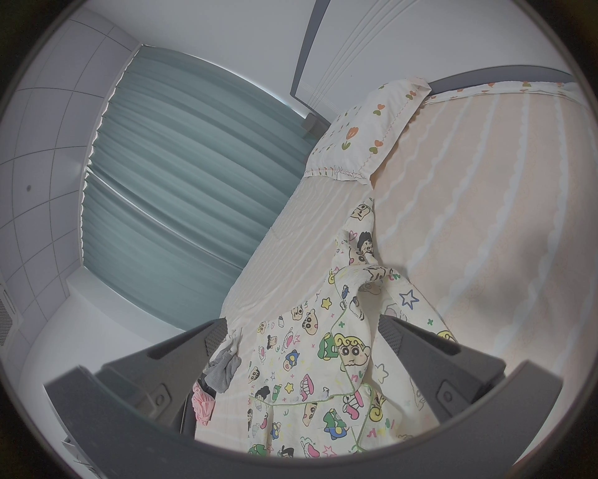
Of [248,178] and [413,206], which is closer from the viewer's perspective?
[413,206]

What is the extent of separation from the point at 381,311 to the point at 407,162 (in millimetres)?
321

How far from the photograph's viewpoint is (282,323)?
1.310 feet

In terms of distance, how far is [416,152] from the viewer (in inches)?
11.12

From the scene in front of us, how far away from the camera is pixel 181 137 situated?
112.5 centimetres

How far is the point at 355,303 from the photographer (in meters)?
0.176

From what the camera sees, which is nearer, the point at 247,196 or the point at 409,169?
the point at 409,169

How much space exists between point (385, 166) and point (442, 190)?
19.9cm

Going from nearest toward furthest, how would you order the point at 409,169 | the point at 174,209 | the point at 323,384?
the point at 323,384 → the point at 409,169 → the point at 174,209

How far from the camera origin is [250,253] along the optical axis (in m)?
1.698

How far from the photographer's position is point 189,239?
1.524m

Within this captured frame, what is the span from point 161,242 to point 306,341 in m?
1.967

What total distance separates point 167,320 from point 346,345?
3014mm

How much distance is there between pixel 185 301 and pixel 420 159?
261.7 cm

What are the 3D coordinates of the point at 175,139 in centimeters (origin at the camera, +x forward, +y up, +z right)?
(111.6, 94.2, -115.4)

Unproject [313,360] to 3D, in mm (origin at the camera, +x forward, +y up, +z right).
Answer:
(254, -221, 26)

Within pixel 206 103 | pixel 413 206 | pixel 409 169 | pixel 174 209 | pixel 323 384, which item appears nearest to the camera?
pixel 323 384

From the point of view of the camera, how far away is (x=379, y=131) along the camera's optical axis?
35.3 cm

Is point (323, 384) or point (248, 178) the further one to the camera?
point (248, 178)

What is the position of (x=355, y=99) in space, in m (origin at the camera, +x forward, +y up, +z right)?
(0.590, 0.669, 0.272)

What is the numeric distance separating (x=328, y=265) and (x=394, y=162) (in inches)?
12.10

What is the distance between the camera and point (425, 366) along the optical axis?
43 millimetres

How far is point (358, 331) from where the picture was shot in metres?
0.170
